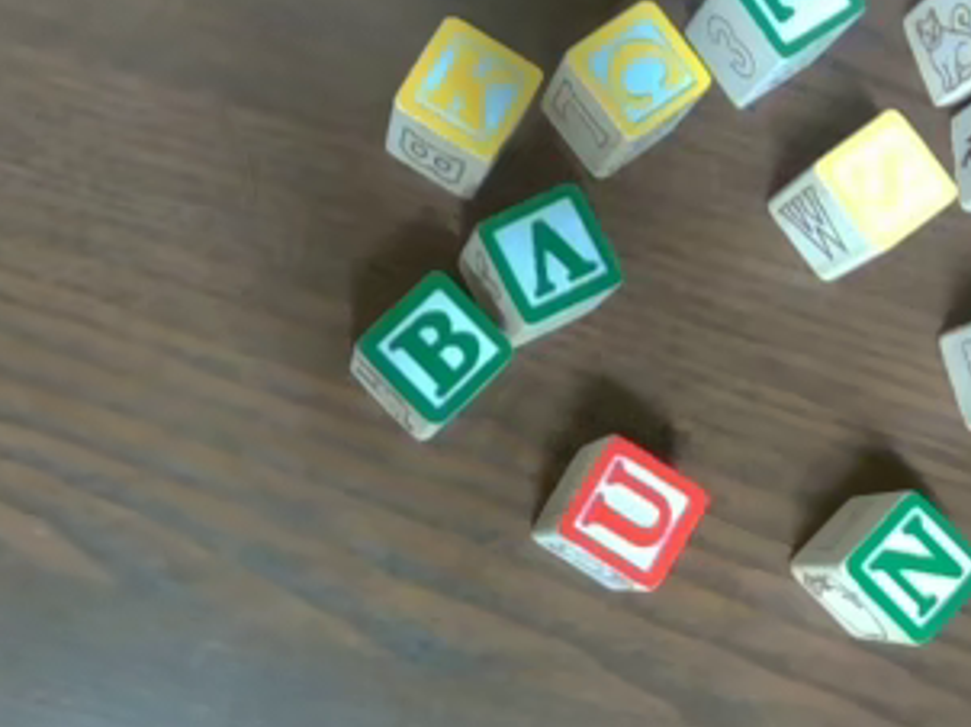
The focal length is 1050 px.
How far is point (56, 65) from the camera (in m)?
0.299
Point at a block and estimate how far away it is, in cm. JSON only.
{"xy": [461, 104], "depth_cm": 27.3}
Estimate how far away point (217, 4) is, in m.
0.304
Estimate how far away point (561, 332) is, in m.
0.300
